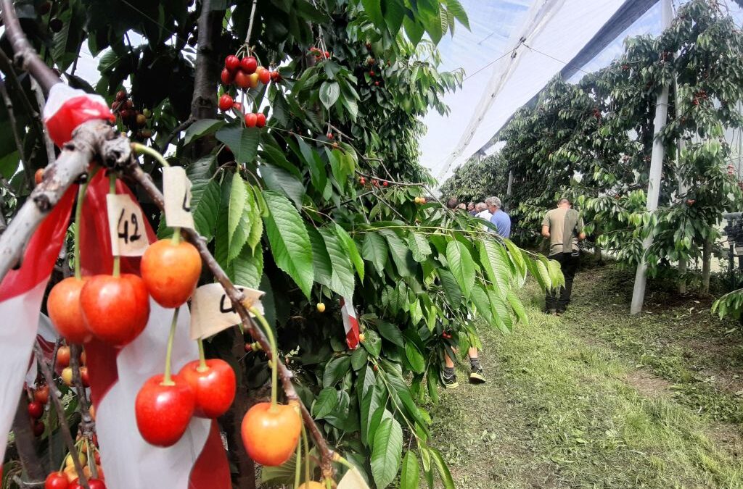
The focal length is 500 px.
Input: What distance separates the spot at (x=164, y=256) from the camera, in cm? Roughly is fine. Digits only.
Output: 18
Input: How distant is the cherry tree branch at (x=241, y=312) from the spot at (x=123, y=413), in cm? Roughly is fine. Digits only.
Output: 7
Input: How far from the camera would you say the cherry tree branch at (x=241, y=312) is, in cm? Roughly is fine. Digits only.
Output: 18
